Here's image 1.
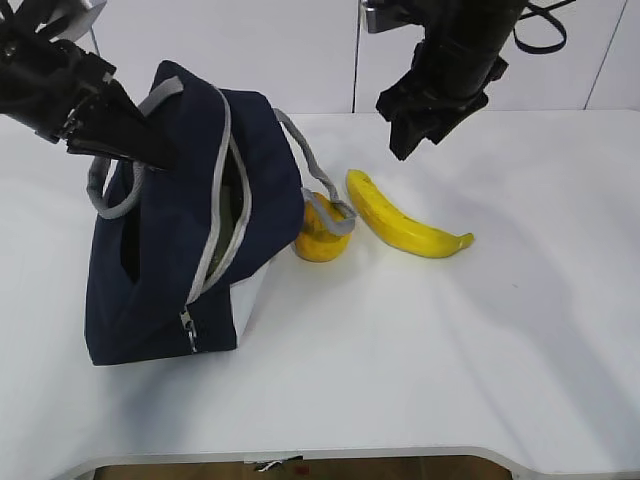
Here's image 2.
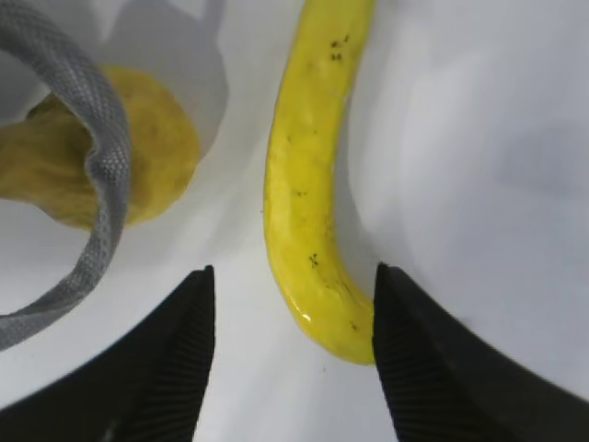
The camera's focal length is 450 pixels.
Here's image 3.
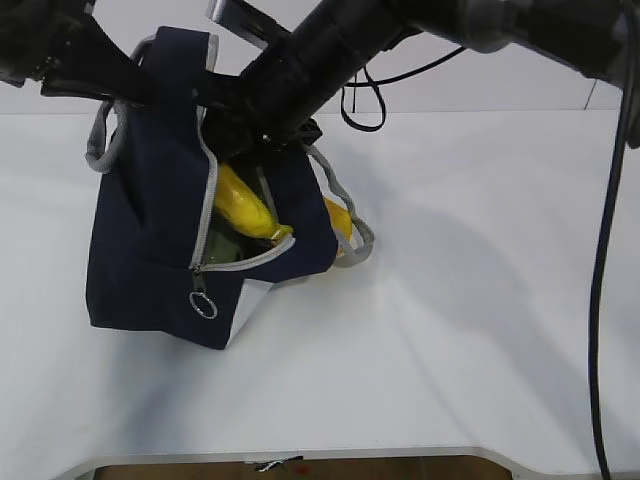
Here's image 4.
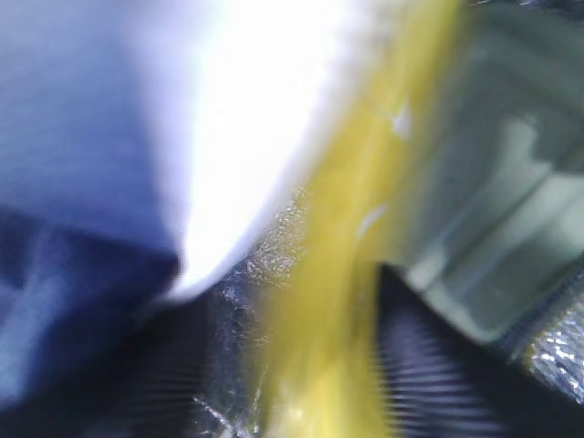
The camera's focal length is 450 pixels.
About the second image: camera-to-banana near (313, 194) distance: 8.7 inches.
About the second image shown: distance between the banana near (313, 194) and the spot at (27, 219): 6.4 inches.
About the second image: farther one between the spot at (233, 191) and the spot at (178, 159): The spot at (233, 191).
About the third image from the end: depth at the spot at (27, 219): 10.0 inches.
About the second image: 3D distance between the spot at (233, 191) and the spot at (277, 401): 4.8 inches.
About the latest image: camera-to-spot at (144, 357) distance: 3.0 inches.
